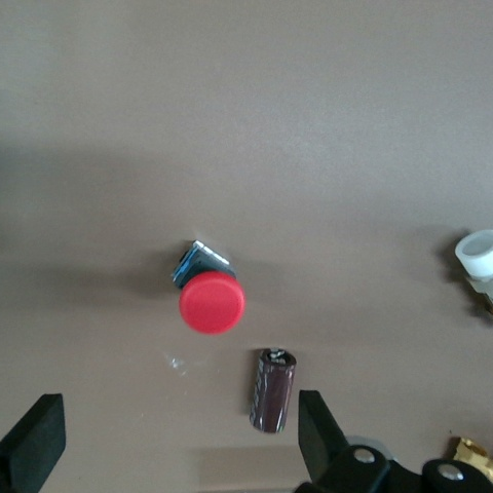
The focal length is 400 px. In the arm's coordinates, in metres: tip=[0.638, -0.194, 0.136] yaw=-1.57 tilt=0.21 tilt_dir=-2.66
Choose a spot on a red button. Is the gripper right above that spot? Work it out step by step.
Red button: at (213, 300)
Where the gripper would land: (176, 283)
Offset right in the image ~ 0.020 m
Offset up in the image ~ 0.016 m, ignoring height (the point only appears below the landing spot because of the viewpoint)
Image right, in the arm's axes = (cos(yaw), sin(yaw)) = (cos(-1.57), sin(-1.57)) = (0.001, -1.000)
Image up, in the arm's axes = (-sin(yaw), cos(yaw)) = (1.000, 0.001)
Move = offset right * image right + offset up * image up = 0.020 * (0.001, -1.000) + 0.016 * (1.000, 0.001) = (0.016, -0.020) m
Target = tip + move = (0.638, -0.194) + (0.016, -0.020) = (0.654, -0.214) m
Length of the move = sqrt(0.016**2 + (-0.020)**2) = 0.026 m
Lined up (within 0.02 m)? 0.026 >= 0.02, so no
